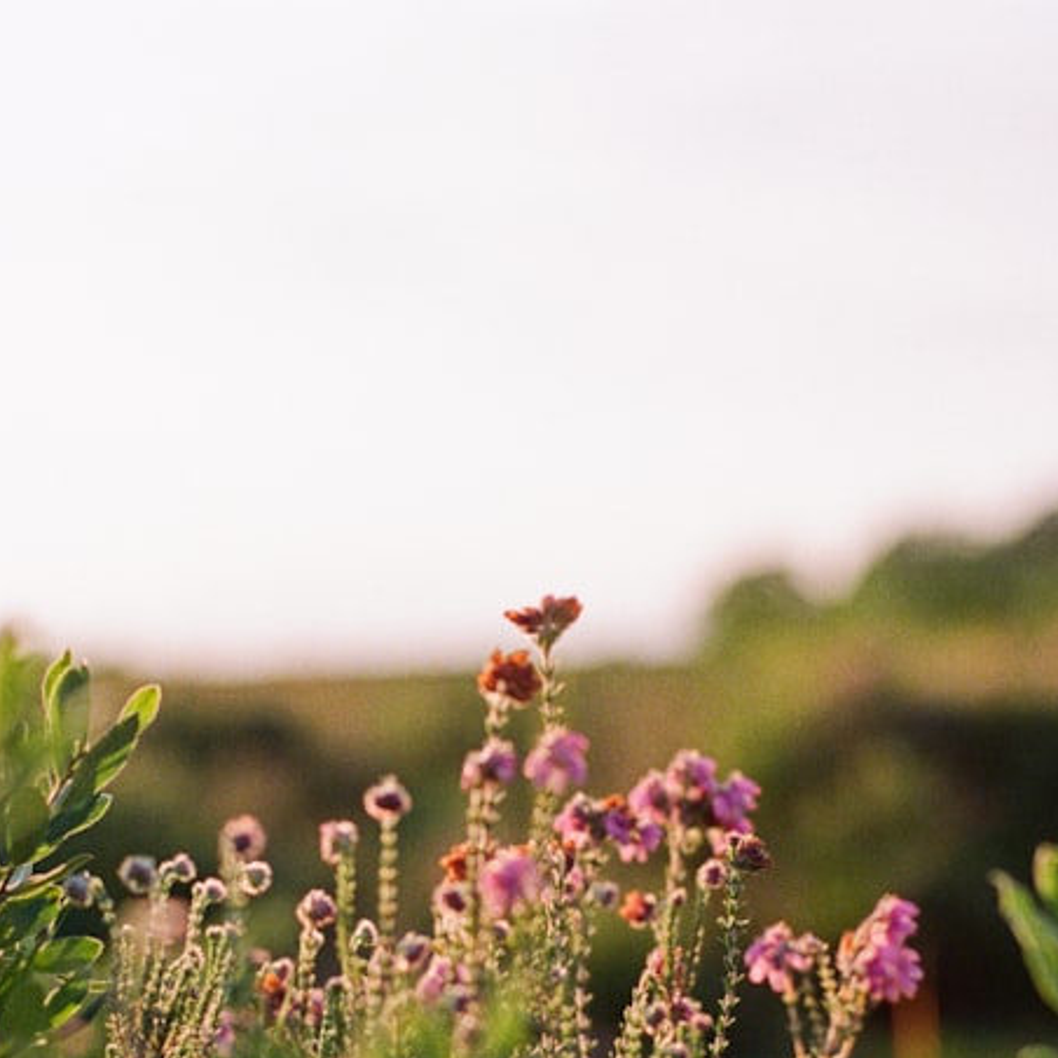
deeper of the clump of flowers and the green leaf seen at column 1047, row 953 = the clump of flowers
